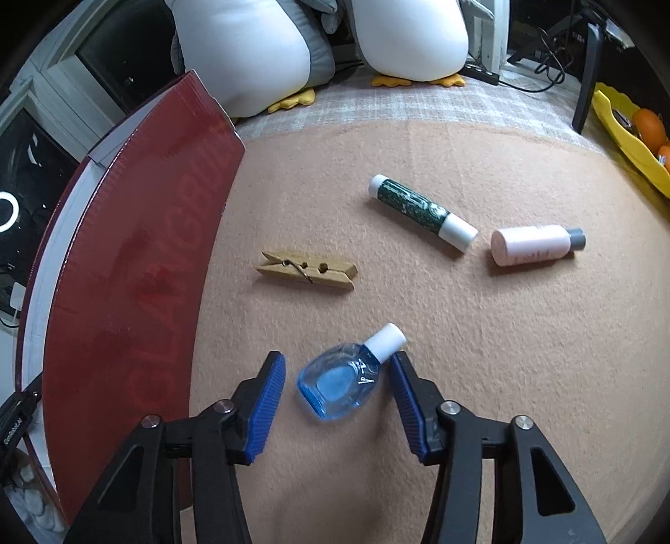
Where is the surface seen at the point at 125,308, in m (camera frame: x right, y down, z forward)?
(-0.108, 0.009, 0.100)

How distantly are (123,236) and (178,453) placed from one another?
0.351 feet

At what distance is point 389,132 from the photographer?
0.592 feet

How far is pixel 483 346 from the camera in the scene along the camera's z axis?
0.382 feet

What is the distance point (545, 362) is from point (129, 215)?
0.239 m

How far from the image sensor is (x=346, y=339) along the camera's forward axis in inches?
5.30

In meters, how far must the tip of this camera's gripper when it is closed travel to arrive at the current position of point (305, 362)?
0.018

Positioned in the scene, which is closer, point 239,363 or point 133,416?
point 133,416

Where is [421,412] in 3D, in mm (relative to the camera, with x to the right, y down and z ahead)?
(28, 40, 75)

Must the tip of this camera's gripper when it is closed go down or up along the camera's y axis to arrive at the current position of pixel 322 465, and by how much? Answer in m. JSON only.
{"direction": "down", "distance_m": 0.056}

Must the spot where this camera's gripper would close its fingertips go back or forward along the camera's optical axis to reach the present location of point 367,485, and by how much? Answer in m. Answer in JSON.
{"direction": "back", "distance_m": 0.024}

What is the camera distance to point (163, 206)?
0.410 ft

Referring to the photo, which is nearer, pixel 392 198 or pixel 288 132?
pixel 392 198

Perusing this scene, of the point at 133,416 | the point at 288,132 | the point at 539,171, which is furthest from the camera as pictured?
the point at 288,132

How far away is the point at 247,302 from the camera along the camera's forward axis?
155 millimetres

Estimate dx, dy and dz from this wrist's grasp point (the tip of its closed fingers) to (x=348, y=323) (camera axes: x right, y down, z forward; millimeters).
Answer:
(5, -19, 8)

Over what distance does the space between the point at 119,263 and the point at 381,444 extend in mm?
161

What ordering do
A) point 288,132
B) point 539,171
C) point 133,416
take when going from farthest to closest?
point 288,132
point 539,171
point 133,416

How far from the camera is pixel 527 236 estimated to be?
0.361ft

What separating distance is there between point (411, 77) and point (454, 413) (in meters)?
0.293

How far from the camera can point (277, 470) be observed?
0.383 feet

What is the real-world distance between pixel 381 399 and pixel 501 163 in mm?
184

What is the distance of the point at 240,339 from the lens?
14.8 centimetres

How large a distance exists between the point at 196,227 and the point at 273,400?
129mm

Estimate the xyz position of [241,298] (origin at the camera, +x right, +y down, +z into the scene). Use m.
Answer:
(-0.061, 0.005, 0.157)

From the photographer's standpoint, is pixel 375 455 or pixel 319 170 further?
pixel 319 170

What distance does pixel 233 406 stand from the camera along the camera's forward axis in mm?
76
